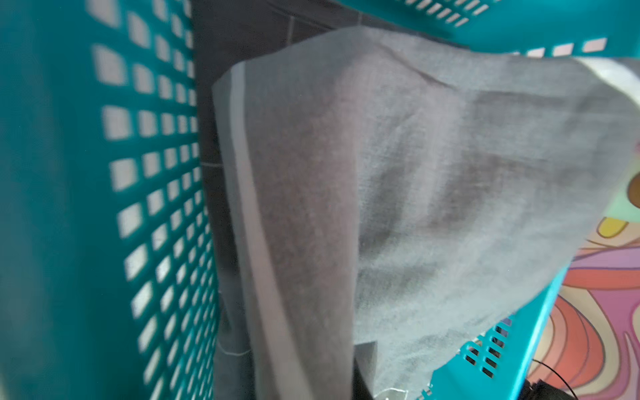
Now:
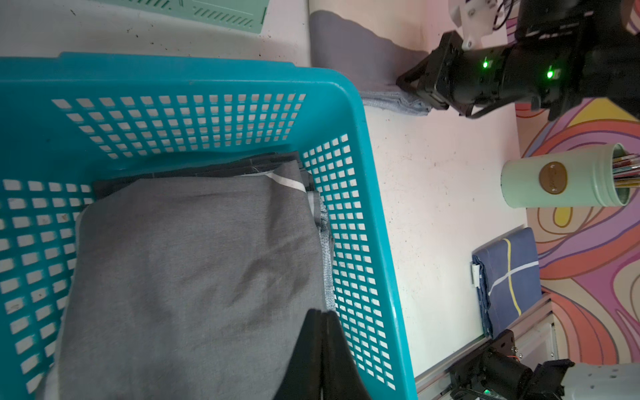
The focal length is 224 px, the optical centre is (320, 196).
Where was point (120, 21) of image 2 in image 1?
out of view
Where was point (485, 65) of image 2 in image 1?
out of view
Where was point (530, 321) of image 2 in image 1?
hidden
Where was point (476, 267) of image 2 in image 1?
hidden
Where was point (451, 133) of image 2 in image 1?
hidden
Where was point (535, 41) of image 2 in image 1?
out of view
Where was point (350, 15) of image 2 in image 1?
out of view
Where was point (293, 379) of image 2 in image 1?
on the gripper
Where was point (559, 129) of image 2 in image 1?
out of view
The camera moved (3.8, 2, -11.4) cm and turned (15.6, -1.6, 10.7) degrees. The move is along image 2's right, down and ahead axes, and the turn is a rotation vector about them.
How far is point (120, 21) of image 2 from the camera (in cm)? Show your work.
Match in image 1: out of view, so can't triangulate
Depth by eye ~ 21.5 cm
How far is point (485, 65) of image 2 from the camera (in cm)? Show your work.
Match in image 1: out of view, so can't triangulate
Depth by eye ~ 25.8 cm
